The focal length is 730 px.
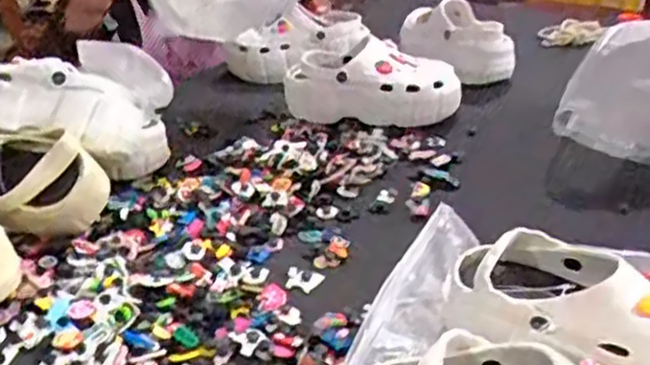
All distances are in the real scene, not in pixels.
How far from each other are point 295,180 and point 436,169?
0.181m

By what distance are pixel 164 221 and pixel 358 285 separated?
9.27 inches

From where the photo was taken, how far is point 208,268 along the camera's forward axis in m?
0.729

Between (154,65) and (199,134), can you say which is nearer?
(154,65)

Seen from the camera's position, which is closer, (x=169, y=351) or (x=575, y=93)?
(x=169, y=351)

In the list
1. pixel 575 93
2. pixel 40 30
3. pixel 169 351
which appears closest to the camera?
pixel 169 351

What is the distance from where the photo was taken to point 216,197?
0.835 m

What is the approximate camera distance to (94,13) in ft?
3.562

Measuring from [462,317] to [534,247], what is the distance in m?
0.091

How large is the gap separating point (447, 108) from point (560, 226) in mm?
246

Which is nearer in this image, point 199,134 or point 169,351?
point 169,351

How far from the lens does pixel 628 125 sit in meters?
0.886

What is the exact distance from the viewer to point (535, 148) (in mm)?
966

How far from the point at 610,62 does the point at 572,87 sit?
0.054 meters

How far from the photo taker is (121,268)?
738 mm

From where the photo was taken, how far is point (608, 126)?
35.21 inches

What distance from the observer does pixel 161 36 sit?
4.195 ft

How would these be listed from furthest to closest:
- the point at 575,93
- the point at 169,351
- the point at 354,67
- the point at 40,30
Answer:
1. the point at 40,30
2. the point at 354,67
3. the point at 575,93
4. the point at 169,351

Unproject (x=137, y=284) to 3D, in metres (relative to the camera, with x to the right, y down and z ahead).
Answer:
(-0.183, 0.099, 0.710)

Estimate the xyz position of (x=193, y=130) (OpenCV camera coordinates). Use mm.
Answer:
(-191, -75, 1054)

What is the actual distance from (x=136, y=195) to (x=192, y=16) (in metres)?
0.328

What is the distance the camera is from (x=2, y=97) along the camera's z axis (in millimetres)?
801

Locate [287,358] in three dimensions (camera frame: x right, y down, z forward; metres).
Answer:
(-0.032, 0.150, 0.616)
